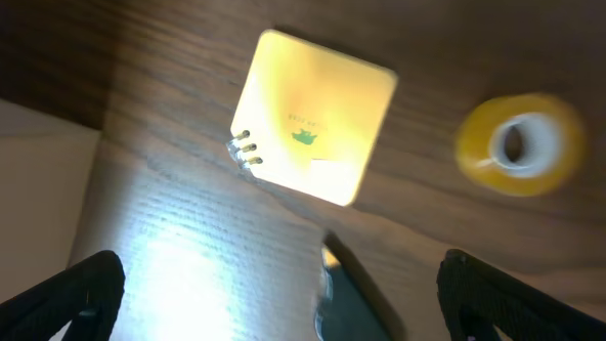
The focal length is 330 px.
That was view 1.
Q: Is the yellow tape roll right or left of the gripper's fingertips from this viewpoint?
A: right
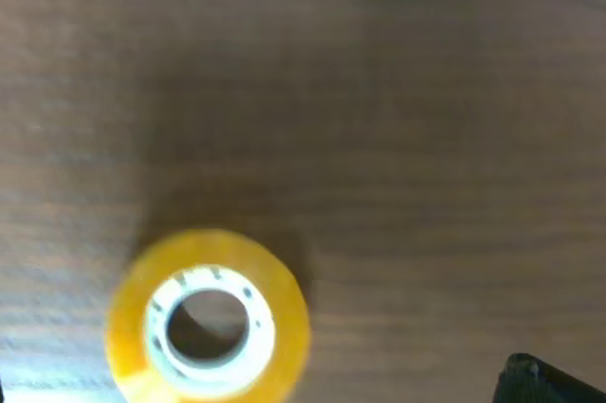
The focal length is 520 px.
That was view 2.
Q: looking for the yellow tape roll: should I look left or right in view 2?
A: left
